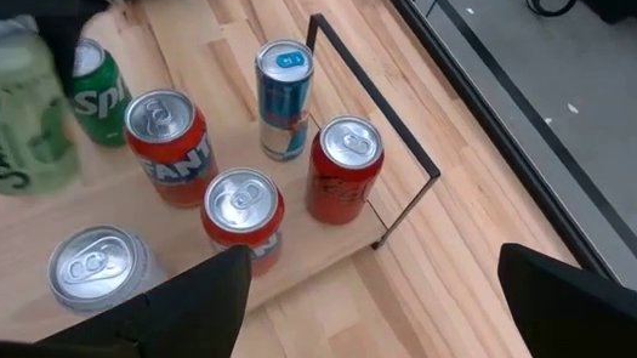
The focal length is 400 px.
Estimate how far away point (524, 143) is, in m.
1.704
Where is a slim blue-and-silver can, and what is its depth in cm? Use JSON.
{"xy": [282, 97], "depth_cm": 36.5}
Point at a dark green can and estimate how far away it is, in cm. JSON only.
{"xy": [96, 91], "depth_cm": 39.6}
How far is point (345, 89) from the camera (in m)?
0.583
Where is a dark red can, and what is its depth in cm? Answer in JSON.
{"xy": [345, 169], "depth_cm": 33.0}
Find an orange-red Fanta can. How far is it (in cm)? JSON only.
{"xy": [171, 146], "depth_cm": 31.8}
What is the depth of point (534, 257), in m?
0.093
